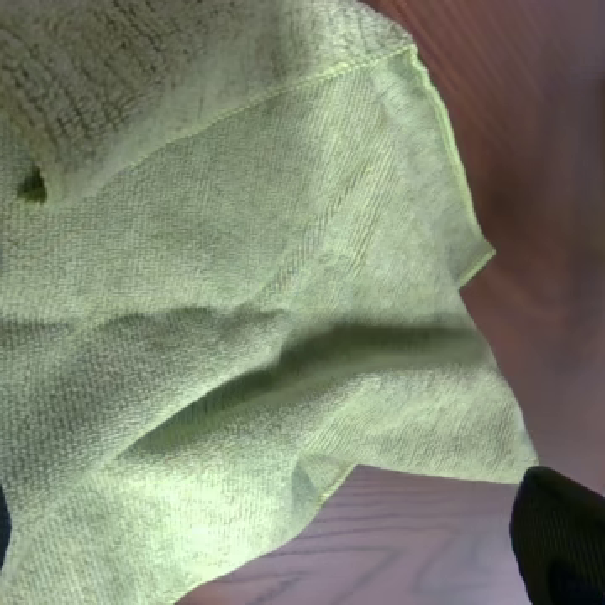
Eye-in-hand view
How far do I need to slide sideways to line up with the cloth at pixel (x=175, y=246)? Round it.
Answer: Probably 0.02 m to the left.
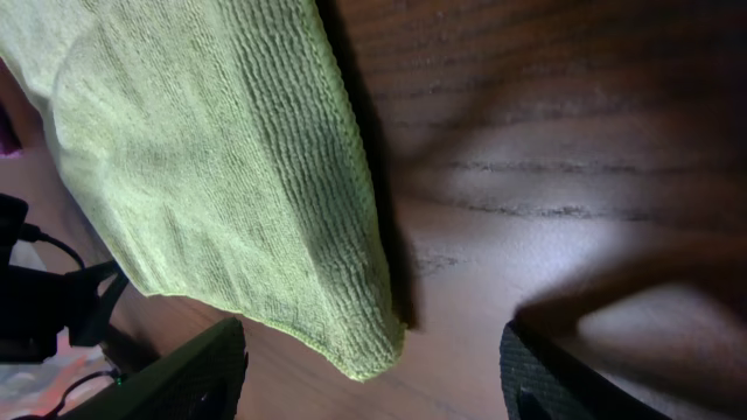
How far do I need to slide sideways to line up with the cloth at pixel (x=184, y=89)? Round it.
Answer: Probably 0.07 m to the left.
